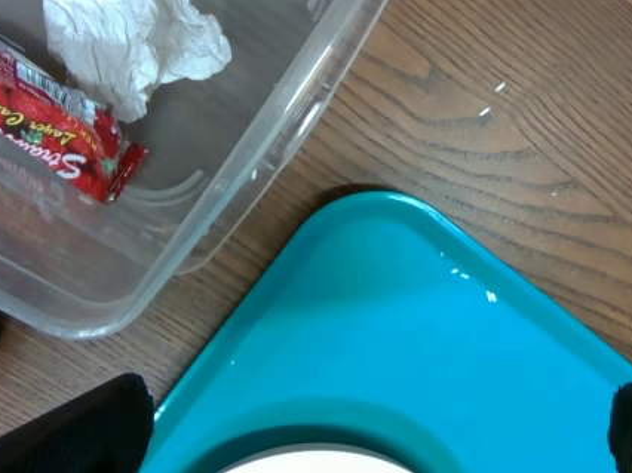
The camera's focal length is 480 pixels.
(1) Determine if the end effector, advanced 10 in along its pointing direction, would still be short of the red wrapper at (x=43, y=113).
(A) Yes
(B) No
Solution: (B)
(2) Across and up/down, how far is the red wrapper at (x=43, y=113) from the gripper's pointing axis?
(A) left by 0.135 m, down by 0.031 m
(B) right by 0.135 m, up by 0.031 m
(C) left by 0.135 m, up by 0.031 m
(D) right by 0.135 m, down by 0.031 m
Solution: (C)
